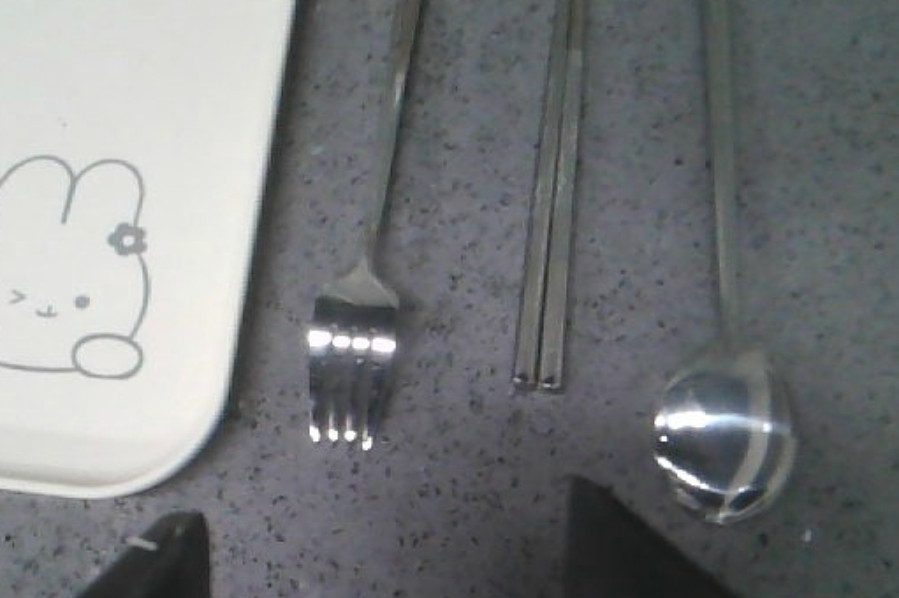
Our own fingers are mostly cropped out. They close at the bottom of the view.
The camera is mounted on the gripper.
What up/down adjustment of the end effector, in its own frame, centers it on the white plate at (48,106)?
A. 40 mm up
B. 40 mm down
A. 40 mm up
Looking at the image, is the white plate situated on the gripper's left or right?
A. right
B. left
B. left
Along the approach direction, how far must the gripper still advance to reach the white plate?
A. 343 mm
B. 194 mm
B. 194 mm
